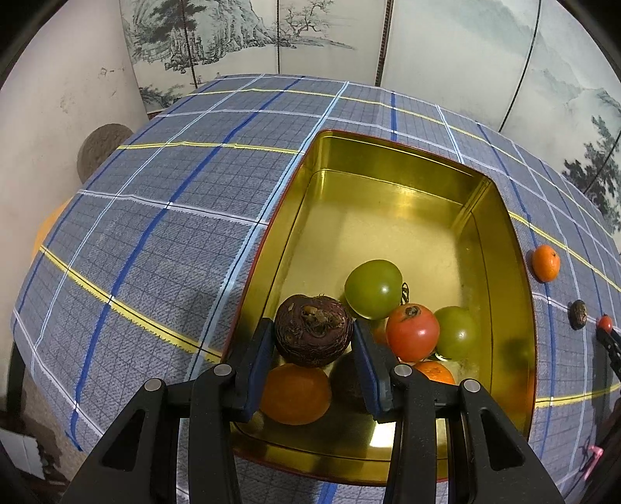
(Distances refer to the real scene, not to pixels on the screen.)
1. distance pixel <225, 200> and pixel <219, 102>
Roughly 11.4 in.
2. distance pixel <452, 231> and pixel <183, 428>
Roughly 10.7 in.
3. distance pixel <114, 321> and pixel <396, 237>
Roughly 9.7 in.
